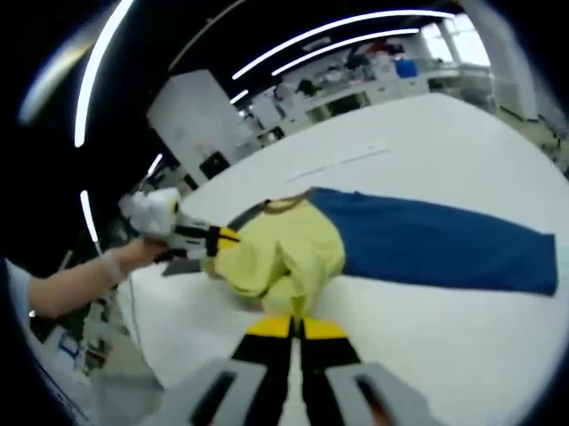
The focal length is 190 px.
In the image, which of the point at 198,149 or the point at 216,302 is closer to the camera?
the point at 216,302

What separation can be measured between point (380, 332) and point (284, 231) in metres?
0.23

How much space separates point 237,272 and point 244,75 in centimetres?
563.7

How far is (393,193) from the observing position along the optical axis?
26.0 centimetres

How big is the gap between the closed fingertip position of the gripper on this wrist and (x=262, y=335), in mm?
52

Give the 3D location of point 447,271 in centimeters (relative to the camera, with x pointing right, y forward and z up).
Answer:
(15.7, 13.9, -4.2)

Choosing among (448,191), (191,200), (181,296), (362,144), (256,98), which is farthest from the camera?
(256,98)

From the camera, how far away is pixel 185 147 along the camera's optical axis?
2503mm

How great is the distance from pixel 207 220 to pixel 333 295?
571 millimetres

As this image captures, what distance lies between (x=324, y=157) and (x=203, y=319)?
49.0 centimetres

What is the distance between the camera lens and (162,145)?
99.30 inches

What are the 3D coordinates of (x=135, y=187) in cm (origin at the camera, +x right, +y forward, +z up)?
(-476.1, 402.4, 127.7)

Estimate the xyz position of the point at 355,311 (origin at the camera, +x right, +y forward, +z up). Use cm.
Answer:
(6.4, 17.2, -8.4)

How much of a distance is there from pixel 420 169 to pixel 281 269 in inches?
11.36

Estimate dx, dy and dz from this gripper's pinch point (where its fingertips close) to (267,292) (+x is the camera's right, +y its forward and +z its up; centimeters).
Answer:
(-4.4, 9.5, -2.3)

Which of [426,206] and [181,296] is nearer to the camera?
[426,206]

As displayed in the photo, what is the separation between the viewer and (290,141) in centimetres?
88.0

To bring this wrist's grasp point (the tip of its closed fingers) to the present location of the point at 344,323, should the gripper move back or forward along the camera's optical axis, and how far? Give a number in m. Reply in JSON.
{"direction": "forward", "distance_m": 0.041}

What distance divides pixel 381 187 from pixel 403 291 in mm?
188

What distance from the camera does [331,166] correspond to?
43.5cm

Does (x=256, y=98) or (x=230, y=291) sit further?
(x=256, y=98)

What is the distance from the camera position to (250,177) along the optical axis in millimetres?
725

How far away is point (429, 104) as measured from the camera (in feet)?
1.51

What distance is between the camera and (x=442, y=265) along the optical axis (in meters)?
0.15

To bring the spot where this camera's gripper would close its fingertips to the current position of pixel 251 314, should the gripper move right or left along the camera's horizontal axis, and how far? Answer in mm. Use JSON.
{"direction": "left", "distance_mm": 69}

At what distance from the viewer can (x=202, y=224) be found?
12.17 inches

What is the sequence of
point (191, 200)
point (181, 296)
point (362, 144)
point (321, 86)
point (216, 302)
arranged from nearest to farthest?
1. point (216, 302)
2. point (181, 296)
3. point (362, 144)
4. point (191, 200)
5. point (321, 86)
